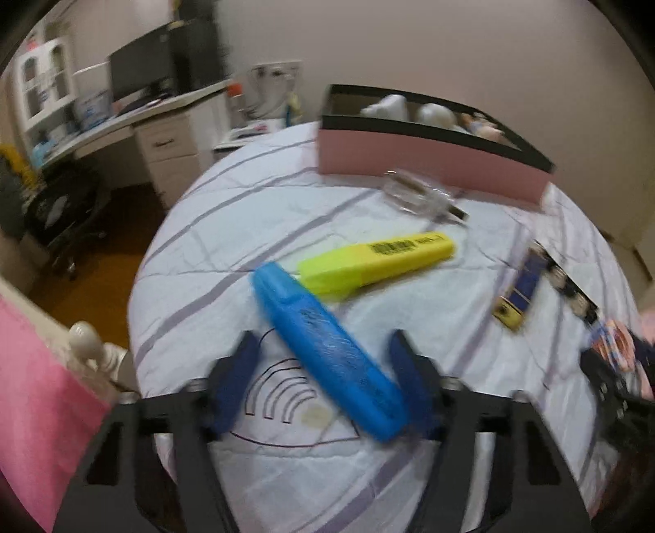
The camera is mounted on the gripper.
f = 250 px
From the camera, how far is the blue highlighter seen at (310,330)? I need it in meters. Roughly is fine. Its depth is about 0.10 meters.
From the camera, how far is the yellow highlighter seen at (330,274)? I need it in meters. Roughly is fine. Its depth is about 0.13 meters.
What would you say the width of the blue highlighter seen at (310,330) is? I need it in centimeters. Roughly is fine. Looks like 2 centimeters.
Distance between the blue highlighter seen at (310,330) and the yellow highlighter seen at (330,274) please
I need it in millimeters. About 35 millimeters.
